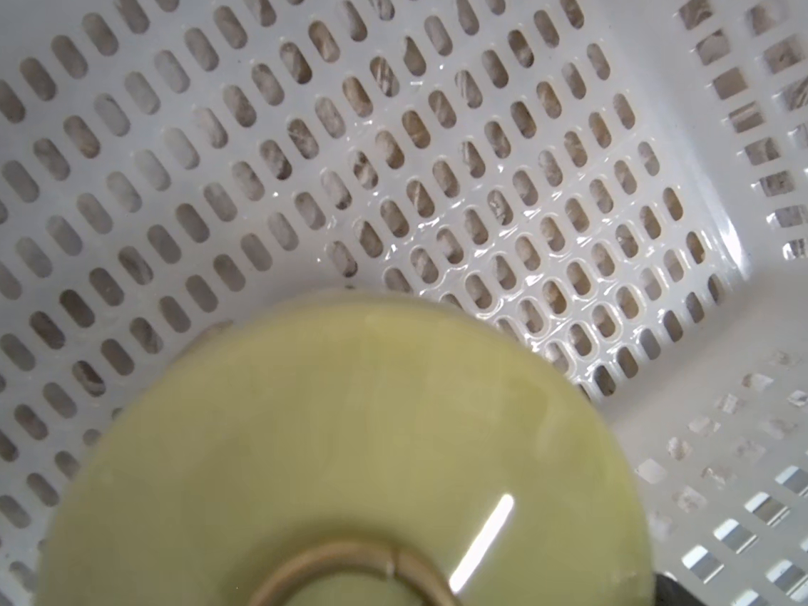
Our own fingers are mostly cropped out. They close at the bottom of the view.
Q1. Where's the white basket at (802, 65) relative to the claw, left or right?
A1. Right.

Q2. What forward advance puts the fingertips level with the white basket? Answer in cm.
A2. 7.4 centimetres.

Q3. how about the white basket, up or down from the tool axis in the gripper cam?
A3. Up.

